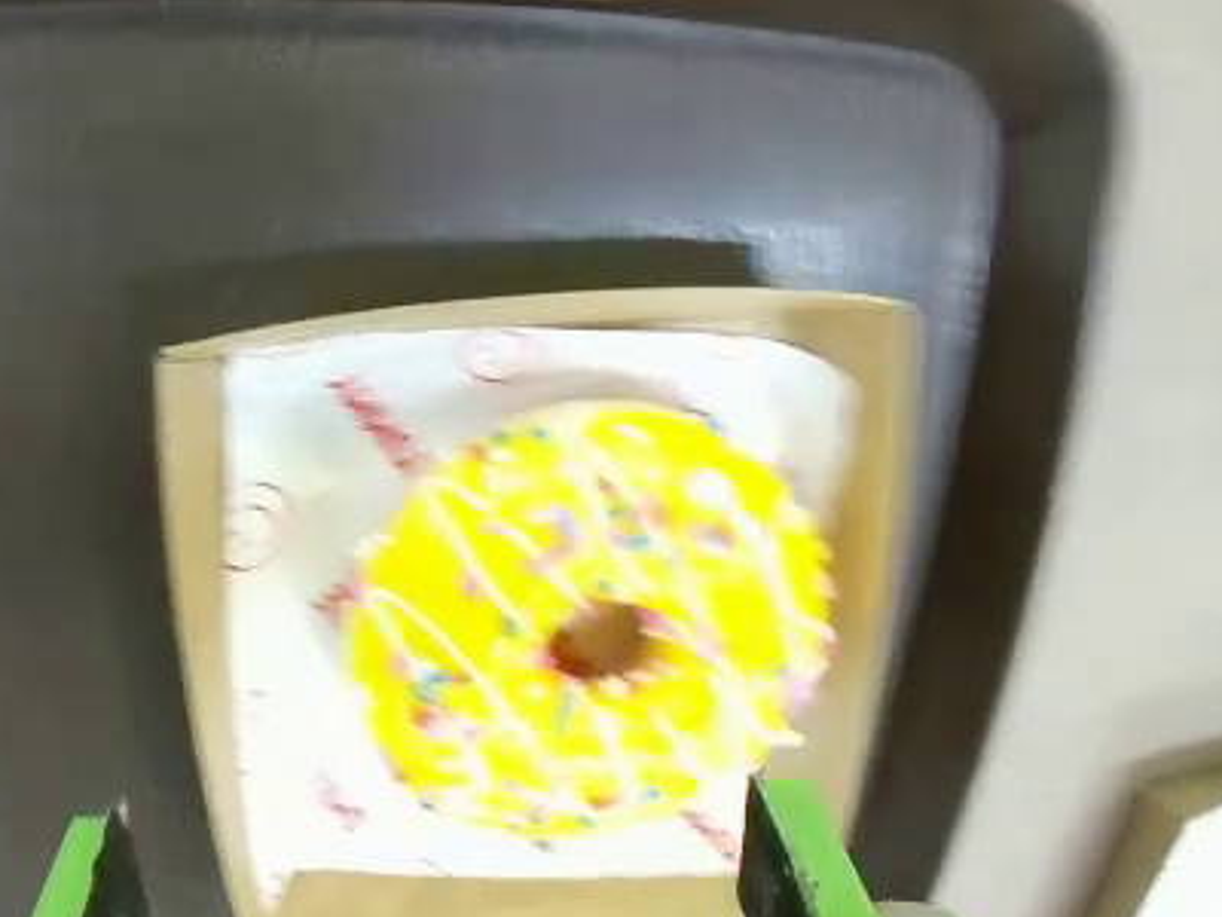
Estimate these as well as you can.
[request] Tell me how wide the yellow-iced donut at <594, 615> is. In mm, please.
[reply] Looks like 90 mm.
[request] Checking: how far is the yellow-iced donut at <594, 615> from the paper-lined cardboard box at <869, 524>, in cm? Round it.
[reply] Best guess: 6 cm.
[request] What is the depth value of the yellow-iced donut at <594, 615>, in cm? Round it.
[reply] It's about 20 cm away.
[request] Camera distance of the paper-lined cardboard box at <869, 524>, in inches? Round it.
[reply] Close to 8 in.
